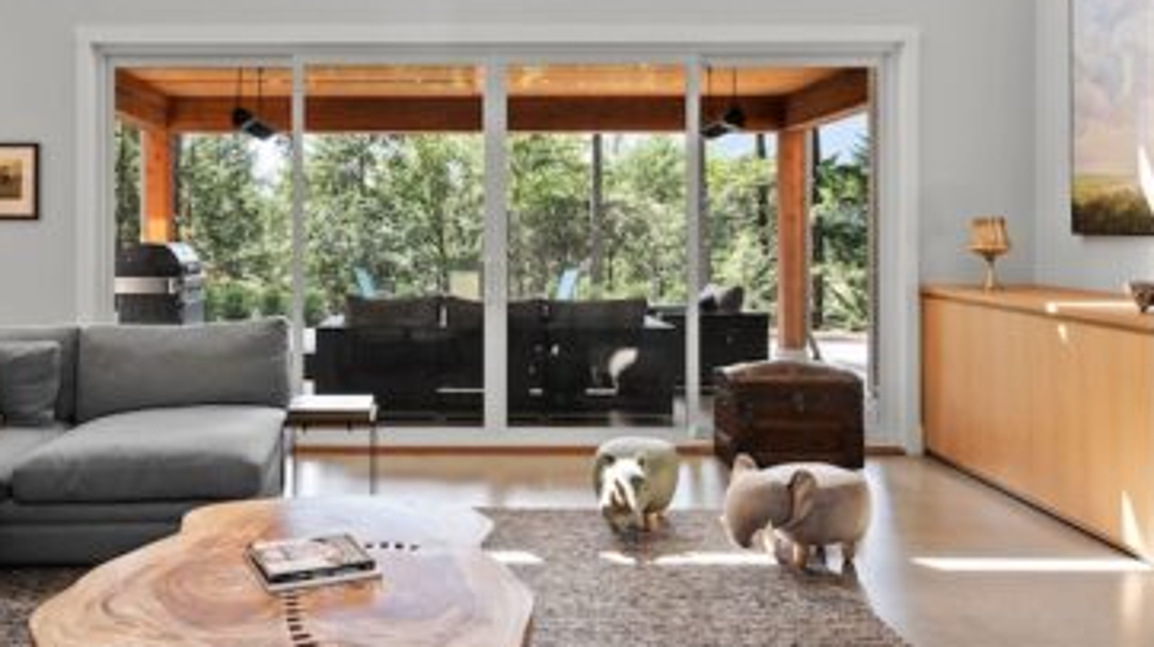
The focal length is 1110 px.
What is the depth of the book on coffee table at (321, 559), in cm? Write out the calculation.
Edge pixels: (253, 567), (374, 556)
Actual size ≈ 29.4 cm
Apparent size = sqrt((374 - 253)^2 + (567 - 556)^2) = 121 px
Depth = focal length * actual size / apparent size = 1110 * 29.4 / 121 = 269.7 cm
